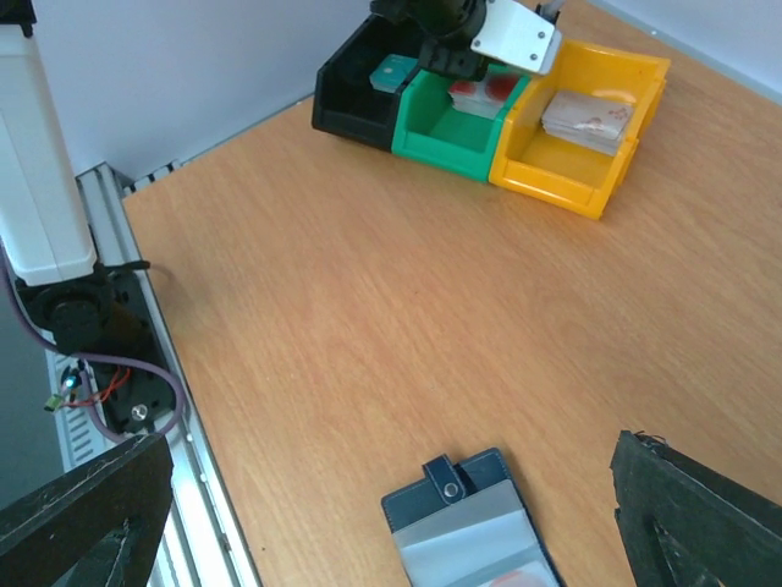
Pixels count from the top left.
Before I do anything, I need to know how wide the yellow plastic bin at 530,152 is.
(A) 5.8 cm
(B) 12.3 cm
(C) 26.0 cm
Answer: (B) 12.3 cm
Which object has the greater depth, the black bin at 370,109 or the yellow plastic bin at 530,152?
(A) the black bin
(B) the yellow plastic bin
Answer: (A) the black bin
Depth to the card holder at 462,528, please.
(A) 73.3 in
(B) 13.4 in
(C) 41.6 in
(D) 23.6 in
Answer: (B) 13.4 in
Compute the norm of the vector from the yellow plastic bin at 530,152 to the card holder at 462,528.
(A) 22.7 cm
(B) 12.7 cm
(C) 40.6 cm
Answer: (C) 40.6 cm
